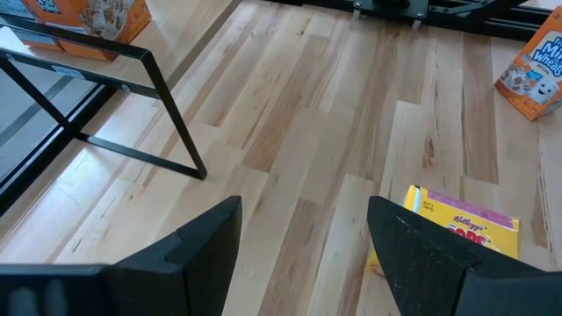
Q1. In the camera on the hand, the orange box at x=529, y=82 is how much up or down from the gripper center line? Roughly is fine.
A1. up: 1 in

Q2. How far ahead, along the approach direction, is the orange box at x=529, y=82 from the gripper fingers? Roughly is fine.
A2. ~12 in

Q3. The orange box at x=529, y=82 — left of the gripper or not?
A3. no

